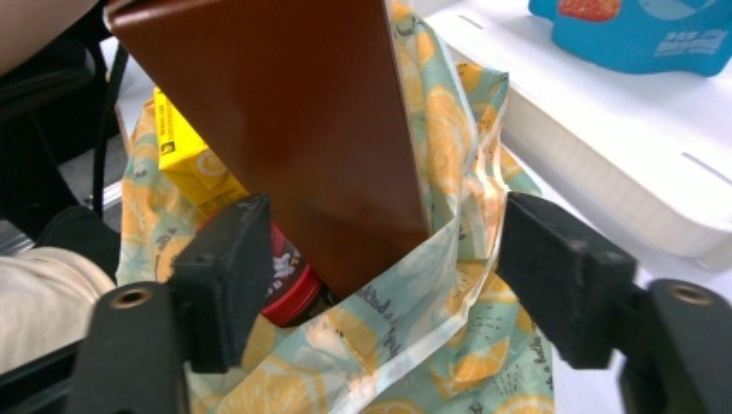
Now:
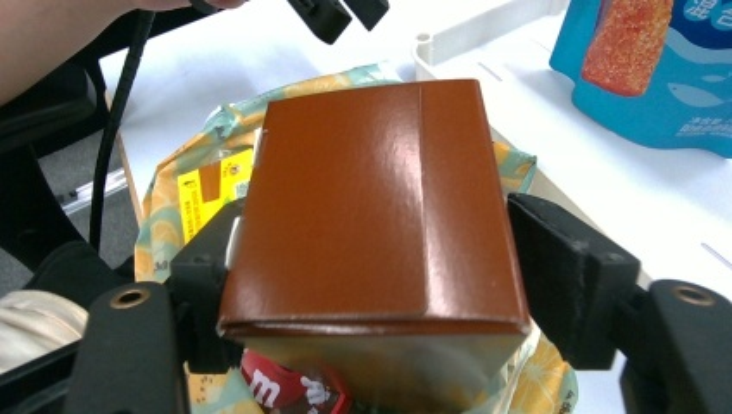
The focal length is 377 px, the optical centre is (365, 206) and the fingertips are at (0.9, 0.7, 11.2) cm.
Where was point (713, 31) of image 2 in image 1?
out of view
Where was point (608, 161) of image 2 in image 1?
[589, 90]
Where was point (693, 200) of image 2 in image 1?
[675, 119]
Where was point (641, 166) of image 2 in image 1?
[624, 93]
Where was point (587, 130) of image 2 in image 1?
[569, 66]
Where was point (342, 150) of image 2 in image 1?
out of view
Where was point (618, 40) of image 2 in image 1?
out of view
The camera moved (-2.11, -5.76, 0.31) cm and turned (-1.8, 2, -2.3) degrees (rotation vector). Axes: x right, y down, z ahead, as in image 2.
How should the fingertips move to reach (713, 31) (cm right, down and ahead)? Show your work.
In image 1: out of view, so can't triangulate
Depth by eye ≈ 21.9 cm
Right of the camera ≈ 20.4 cm
Down from the camera ≈ -10.2 cm
Offset = (right, down, depth) - fingertips = (20.4, -10.2, 21.9) - (0.9, 0.7, 11.2) = (19.5, -10.9, 10.7) cm
If I closed now, would that point be between the fingertips? no
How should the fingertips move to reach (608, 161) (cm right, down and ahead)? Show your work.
In image 1: (589, 90)
Lens distortion: small
Without the rotation = (589, 90) rotated by (1.8, -2, 2.3) degrees = (578, 88)
Parallax in y = 88 - 161 = -73 px
Pixels from centre = 88 - 206 = -118 px
Depth = (focal length · move down - pixels from centre · move ahead) / parallax = (377 · (-5.76) - (-118) · 0.31) / (-73) = (-2171.52 - (-36.58)) / (-73) = -2134.94 / (-73) = 29.2 cm
Right of the camera ≈ 19.0 cm
Down from the camera ≈ -3.6 cm
Offset = (right, down, depth) - fingertips = (19.0, -3.6, 29.2) - (0.9, 0.7, 11.2) = (18.1, -4.3, 18.0) cm
If I closed now, would that point be between the fingertips? no
